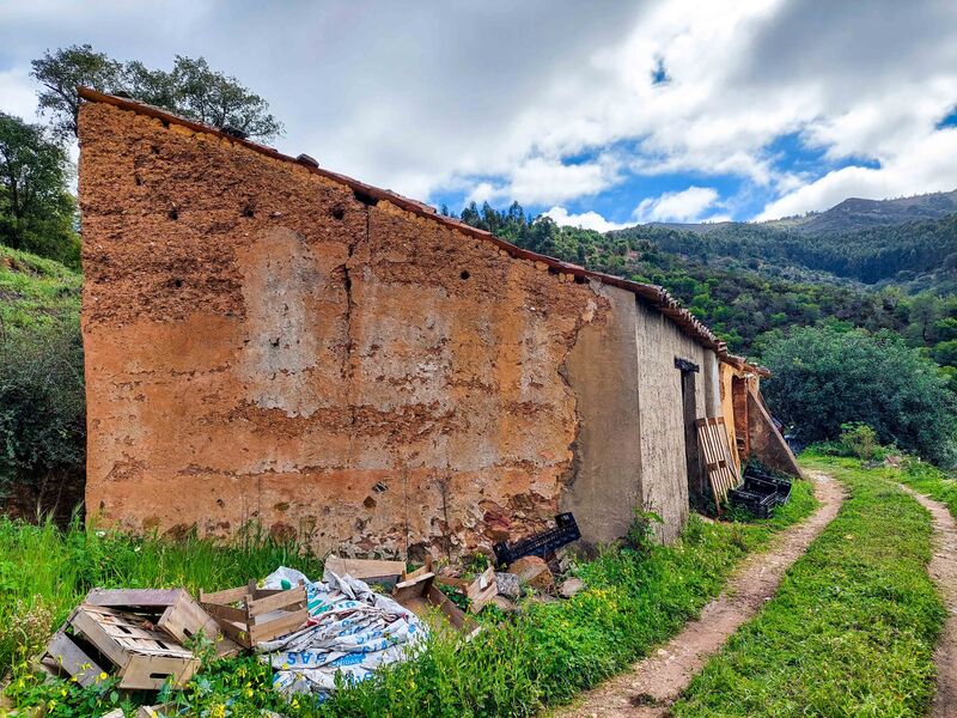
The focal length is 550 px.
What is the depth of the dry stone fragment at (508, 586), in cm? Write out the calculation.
Opposite edges: (509, 573), (509, 599)
Actual span ~ 26.6 cm
Apparent span = 599 - 573 = 26 px
Depth = focal length * actual span / apparent span = 550 * 26.6 / 26 = 562.7 cm
